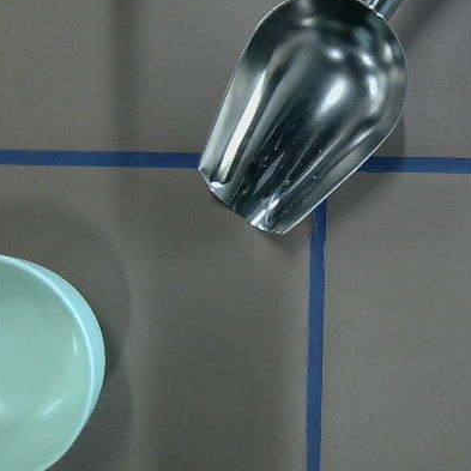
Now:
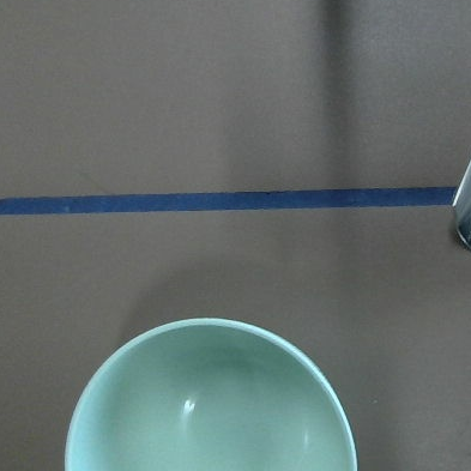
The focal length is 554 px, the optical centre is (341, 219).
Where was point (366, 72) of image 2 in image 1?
[148, 51]
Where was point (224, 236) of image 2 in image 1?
[24, 186]
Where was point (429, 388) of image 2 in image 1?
[189, 319]
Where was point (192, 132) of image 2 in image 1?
[0, 95]
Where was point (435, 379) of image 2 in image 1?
[194, 311]
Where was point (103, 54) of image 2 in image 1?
out of view
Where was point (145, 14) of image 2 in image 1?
out of view
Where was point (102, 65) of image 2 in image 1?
out of view
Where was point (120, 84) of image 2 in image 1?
out of view
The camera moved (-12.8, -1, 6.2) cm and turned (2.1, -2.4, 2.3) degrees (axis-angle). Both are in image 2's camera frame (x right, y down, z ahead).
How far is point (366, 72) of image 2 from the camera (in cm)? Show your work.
Same point in image 1: (148, 51)
Lens distortion: small
With the camera's turn undone = (148, 51) rotated by (-2.1, 2.4, -2.3) degrees = (169, 82)
Parallax in x = 169 - 366 = -197 px
Pixels from centre = 169 - 341 = -172 px
Depth = (focal length * move right - pixels from centre * move ahead) / parallax = (554 * (-12.8) - (-172) * 6.2) / (-197) = (-7091.2 - (-1066.4)) / (-197) = -6024.8 / (-197) = 30.6 cm
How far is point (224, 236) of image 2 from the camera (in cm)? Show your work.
Same point in image 1: (24, 186)
Lens distortion: small
With the camera's turn undone = (24, 186) rotated by (-2.1, 2.4, -2.3) degrees = (54, 219)
Parallax in x = 54 - 224 = -170 px
Pixels from centre = 54 - 341 = -287 px
Depth = (focal length * move right - pixels from centre * move ahead) / parallax = (554 * (-12.8) - (-287) * 6.2) / (-170) = (-7091.2 - (-1779.4)) / (-170) = -5311.8 / (-170) = 31.2 cm
